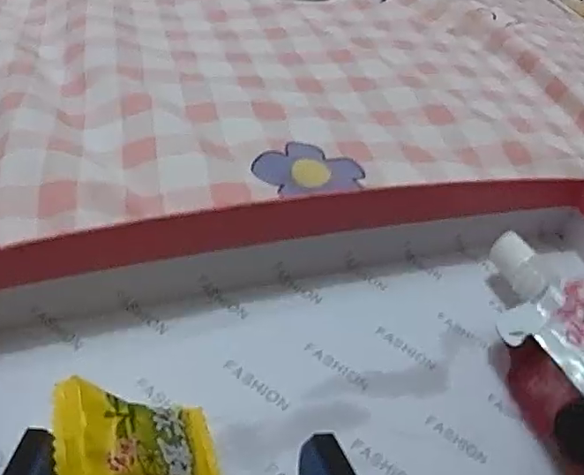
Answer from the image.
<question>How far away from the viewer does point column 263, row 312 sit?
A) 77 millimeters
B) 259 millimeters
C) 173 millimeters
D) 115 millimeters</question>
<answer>C</answer>
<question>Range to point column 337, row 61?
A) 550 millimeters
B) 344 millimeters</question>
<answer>B</answer>
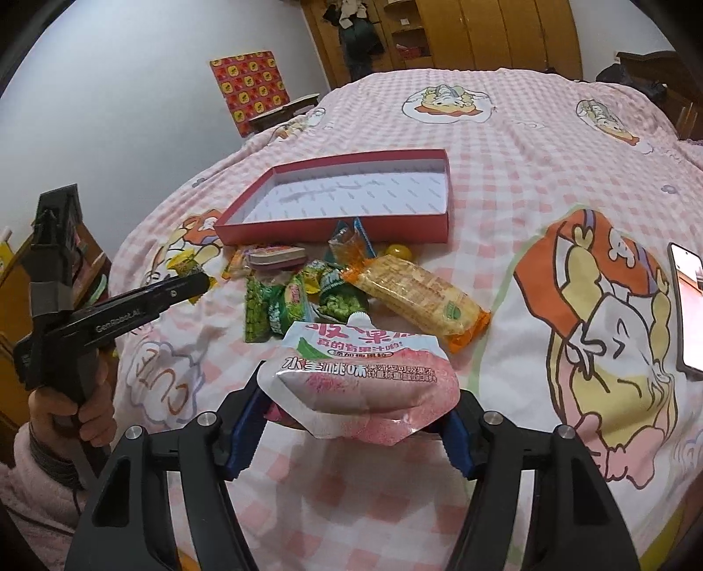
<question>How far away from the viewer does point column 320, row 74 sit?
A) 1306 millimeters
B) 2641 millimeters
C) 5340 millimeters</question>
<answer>B</answer>
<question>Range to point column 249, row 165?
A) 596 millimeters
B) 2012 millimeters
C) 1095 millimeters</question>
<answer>A</answer>
